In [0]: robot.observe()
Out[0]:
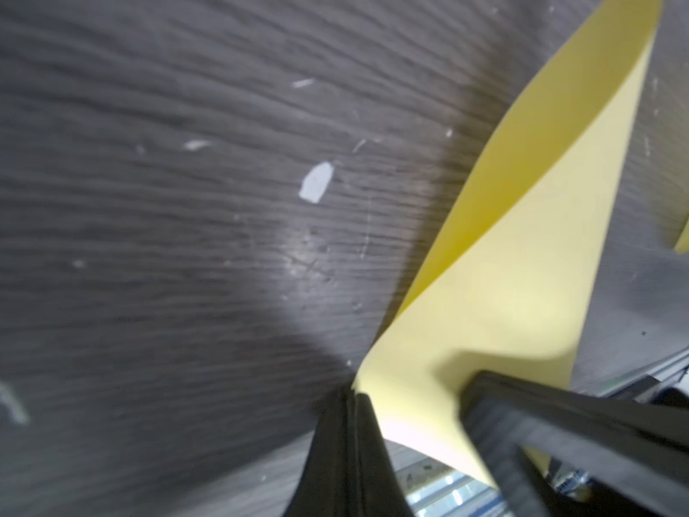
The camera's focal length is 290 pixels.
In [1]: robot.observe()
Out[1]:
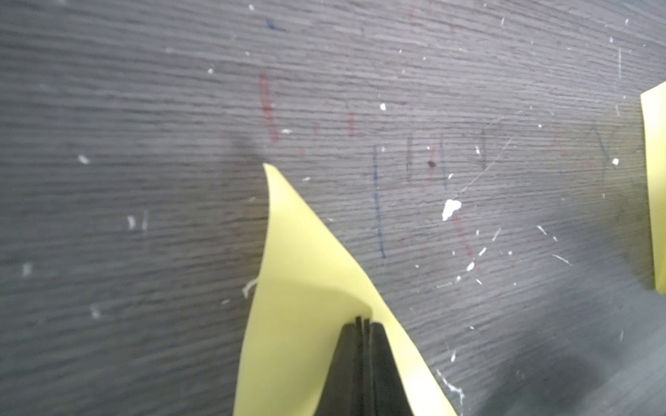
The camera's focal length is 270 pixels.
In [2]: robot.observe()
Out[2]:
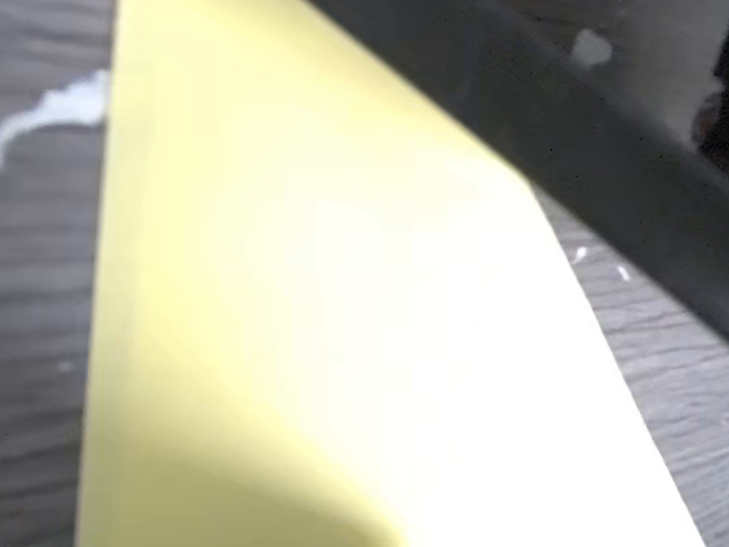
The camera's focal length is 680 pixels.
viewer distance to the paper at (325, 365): 8.5 centimeters
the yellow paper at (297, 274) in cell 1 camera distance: 8.8 centimeters
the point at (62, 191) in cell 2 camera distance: 6.5 centimeters
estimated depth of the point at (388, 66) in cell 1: 9.1 centimeters
